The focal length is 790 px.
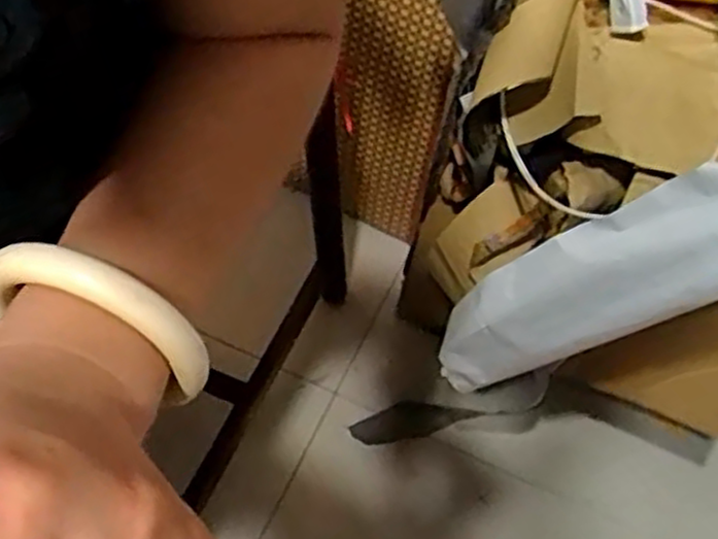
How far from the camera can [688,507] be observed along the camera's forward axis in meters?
0.980

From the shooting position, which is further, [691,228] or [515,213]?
[515,213]

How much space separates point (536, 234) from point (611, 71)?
15.8 cm

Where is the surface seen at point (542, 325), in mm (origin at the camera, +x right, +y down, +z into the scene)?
(161, 50, 714)

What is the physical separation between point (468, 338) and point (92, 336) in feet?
1.895

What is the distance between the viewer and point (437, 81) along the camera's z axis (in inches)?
37.16

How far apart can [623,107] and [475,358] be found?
26.1 centimetres

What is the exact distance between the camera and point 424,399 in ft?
3.375

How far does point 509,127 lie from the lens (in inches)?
28.91

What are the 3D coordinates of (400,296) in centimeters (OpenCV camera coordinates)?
(5.4, 3.7, 107.4)

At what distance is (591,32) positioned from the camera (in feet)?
2.471

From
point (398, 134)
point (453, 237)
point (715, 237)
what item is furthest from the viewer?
point (398, 134)

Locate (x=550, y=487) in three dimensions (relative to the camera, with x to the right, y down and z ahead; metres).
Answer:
(0.234, 0.269, 0.991)

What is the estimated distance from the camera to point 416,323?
1.054 metres

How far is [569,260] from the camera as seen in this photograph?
702 mm

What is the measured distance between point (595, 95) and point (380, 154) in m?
0.428

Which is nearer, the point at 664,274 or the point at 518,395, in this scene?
the point at 664,274

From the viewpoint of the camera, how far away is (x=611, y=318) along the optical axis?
68.2 cm

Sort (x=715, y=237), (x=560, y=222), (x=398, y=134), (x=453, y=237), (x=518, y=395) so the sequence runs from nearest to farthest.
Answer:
(x=715, y=237)
(x=560, y=222)
(x=453, y=237)
(x=518, y=395)
(x=398, y=134)

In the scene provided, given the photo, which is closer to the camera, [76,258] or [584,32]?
[76,258]

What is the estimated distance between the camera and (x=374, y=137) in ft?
3.616

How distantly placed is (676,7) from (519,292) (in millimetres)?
292

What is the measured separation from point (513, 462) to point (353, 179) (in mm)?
458
